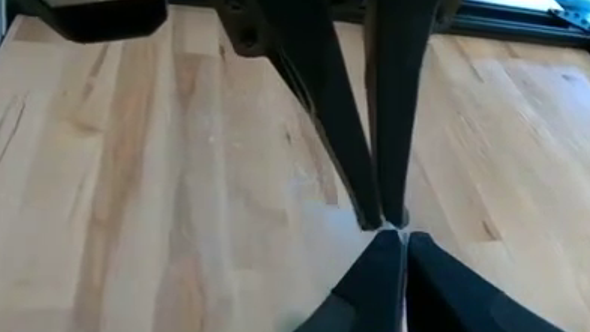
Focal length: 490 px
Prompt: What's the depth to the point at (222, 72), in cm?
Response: The depth is 48.4 centimetres.

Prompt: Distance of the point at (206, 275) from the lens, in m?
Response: I'd estimate 0.322 metres.

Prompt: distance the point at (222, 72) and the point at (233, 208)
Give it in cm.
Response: Around 17.1 centimetres.

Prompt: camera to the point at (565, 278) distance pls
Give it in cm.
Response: That's 35.8 centimetres.

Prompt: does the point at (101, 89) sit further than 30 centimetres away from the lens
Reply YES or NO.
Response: YES

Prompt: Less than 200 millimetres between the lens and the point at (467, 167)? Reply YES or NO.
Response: NO

